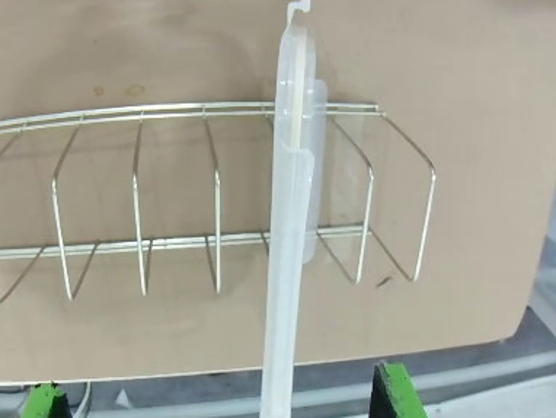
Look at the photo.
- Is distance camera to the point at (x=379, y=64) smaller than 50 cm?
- Yes.
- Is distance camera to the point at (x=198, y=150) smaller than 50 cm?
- Yes.
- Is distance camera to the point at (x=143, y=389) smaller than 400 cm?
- Yes.
